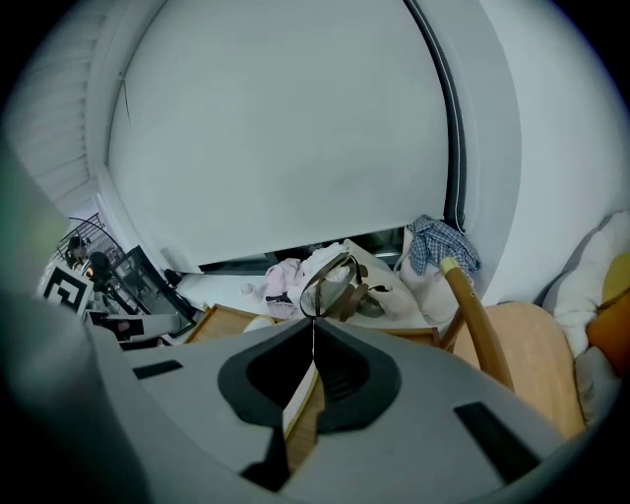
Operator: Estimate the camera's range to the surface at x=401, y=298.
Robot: Roughly 378 millimetres.
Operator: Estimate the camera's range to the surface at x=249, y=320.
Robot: Roughly 366 millimetres.
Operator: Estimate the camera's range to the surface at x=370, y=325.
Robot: Roughly 526 millimetres.
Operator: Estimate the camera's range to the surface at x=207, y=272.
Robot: Roughly 1261 millimetres.
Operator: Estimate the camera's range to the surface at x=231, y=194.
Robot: Roughly 605 millimetres.
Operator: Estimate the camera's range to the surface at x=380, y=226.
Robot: Roughly 583 millimetres.
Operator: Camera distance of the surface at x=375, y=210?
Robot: Roughly 546 millimetres.
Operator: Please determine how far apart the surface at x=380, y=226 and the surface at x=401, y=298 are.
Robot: Roughly 312 millimetres.
